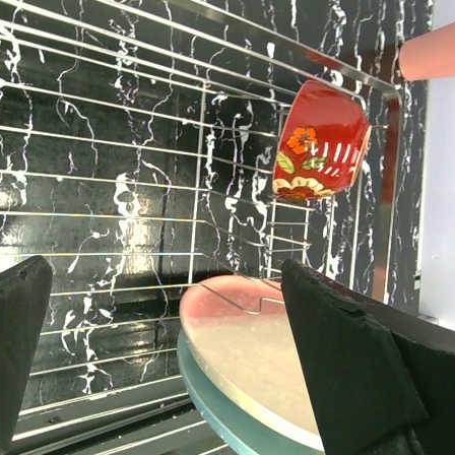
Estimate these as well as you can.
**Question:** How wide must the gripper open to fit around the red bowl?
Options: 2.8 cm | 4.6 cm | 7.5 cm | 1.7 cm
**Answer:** 7.5 cm

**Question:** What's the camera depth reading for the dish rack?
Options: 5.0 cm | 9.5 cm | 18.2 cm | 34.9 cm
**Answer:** 34.9 cm

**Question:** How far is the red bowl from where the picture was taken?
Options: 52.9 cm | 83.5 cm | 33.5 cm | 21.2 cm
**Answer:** 33.5 cm

